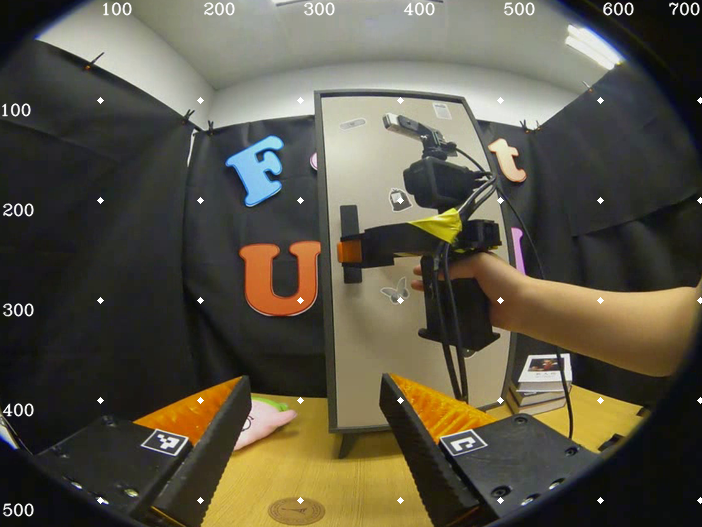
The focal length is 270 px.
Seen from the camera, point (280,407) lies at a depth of 57 centimetres.
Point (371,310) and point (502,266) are 26 centimetres apart.
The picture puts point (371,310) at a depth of 45 centimetres.
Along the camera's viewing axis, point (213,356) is 86 centimetres out.
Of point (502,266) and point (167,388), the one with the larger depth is point (167,388).
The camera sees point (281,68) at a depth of 141 centimetres.
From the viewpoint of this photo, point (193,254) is 87 centimetres away.
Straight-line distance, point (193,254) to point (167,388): 59 centimetres.
